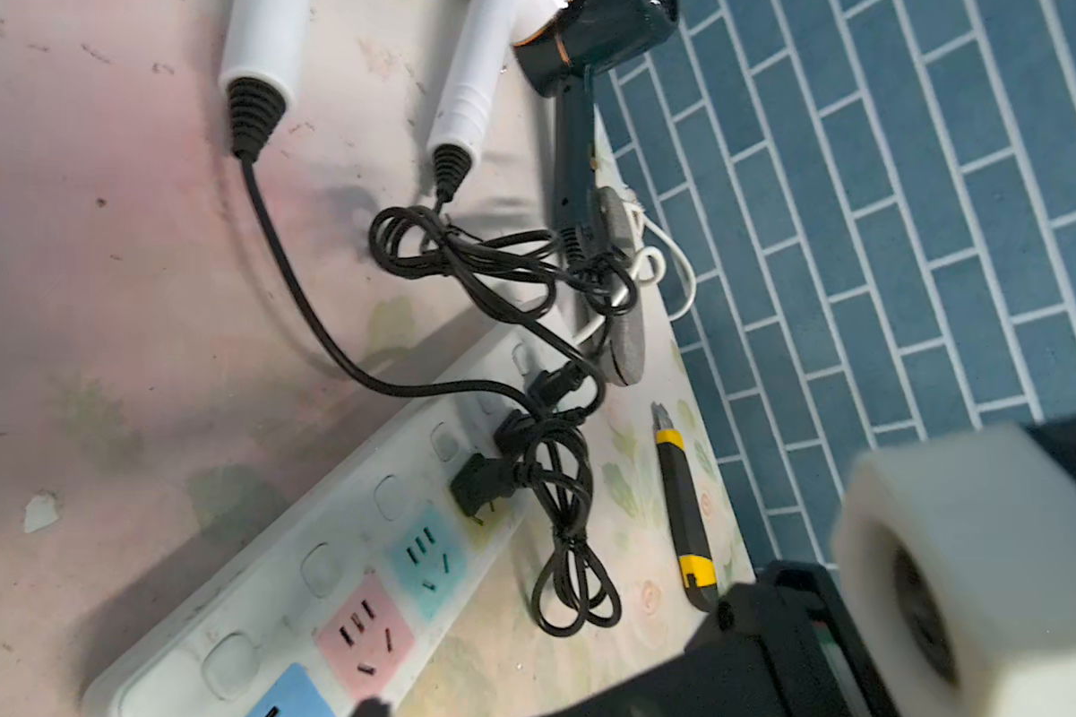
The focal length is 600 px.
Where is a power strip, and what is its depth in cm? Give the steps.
Position in the image: (319, 622)
Edges: (244, 548), (374, 695)
Size in the image = sqrt((374 - 244)**2 + (695 - 548)**2) = 196 px
Physical size ~ 6.9 cm
Distance = focal length * physical size / size in the image = 600 * 6.9 / 196 = 21.1 cm
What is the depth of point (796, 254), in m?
0.589
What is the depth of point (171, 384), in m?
0.222
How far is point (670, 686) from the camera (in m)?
0.125
